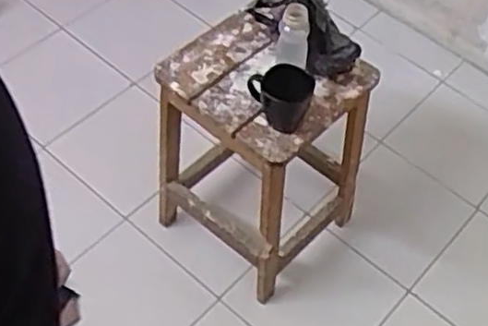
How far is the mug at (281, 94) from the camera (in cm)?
115.8
